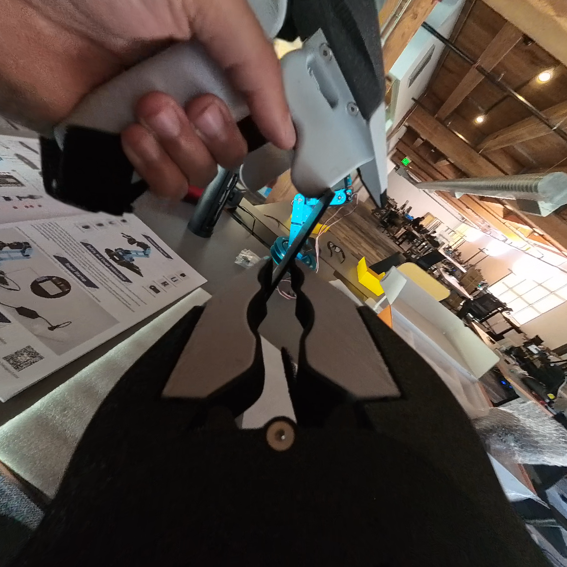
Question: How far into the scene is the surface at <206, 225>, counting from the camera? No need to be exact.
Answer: 52 centimeters

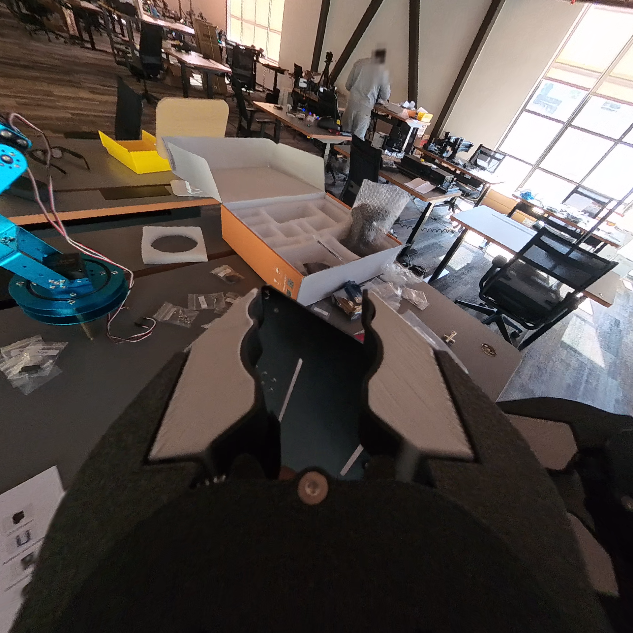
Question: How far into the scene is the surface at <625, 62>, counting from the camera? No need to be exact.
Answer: 379 centimeters

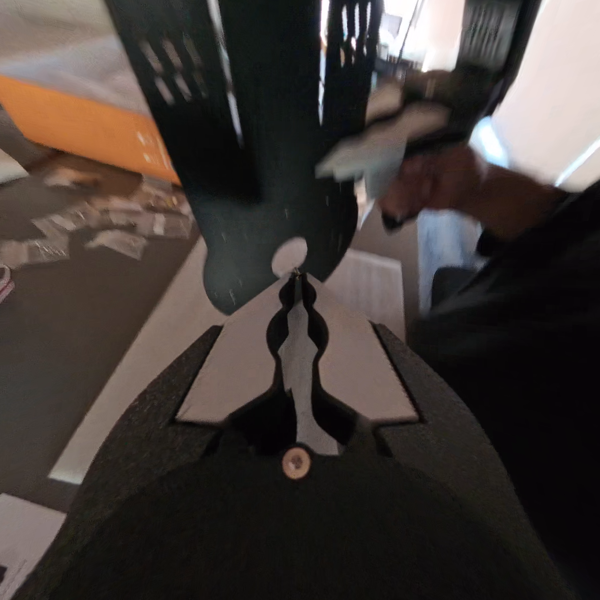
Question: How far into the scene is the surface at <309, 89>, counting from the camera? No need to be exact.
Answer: 14 centimeters

